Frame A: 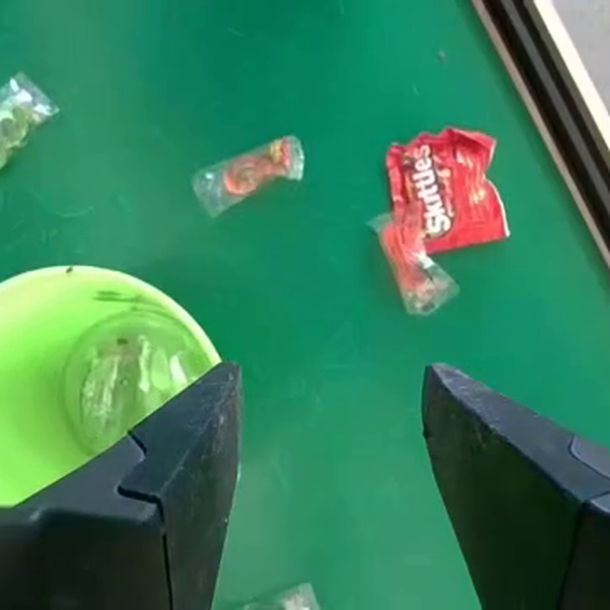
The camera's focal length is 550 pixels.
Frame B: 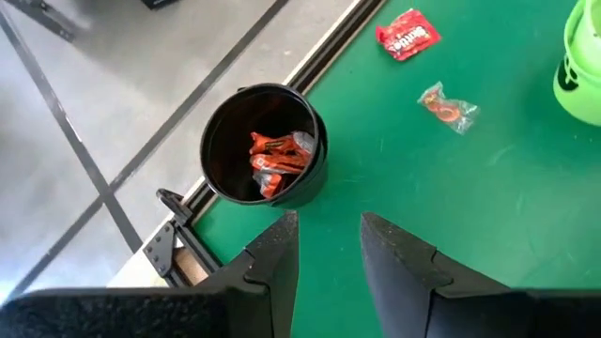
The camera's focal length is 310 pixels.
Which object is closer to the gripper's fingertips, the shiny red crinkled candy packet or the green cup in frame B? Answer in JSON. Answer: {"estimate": "green cup"}
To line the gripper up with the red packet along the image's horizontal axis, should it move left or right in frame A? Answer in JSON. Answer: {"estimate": "right"}
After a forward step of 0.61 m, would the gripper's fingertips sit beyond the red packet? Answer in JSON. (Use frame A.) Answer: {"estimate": true}
